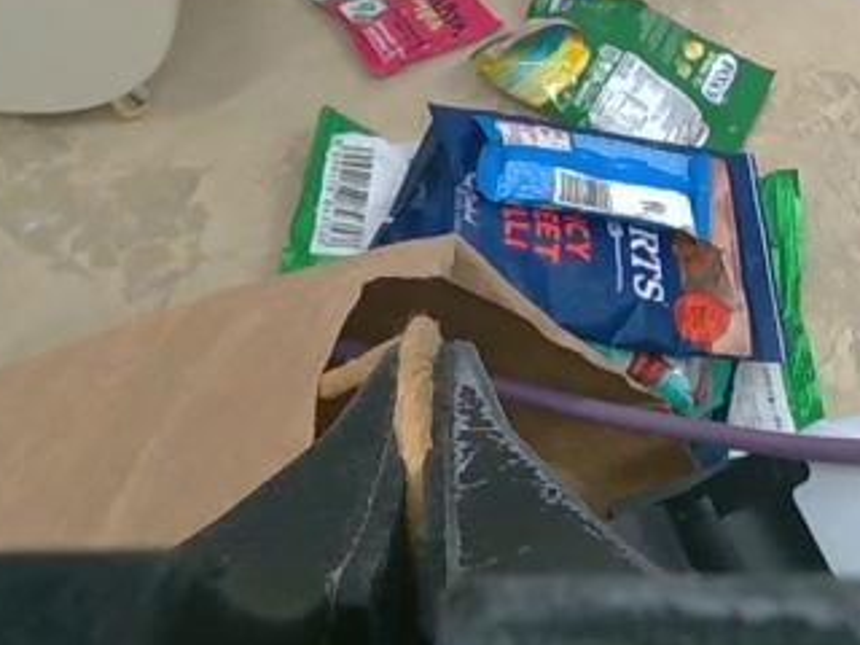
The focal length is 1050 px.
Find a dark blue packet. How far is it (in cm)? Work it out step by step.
Location: (627, 286)
Endpoints: (397, 203), (768, 265)
Apparent size = √((768 - 397)² + (265 - 203)²) = 376 px
Physical size ≈ 19.8 cm
Distance from the camera = focal length · physical size / apparent size = 1050 · 19.8 / 376 = 55.3 cm
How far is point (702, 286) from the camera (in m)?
0.540
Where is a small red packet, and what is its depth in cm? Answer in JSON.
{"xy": [407, 6], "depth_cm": 69.2}
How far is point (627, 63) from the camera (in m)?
0.655
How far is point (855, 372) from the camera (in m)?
0.595
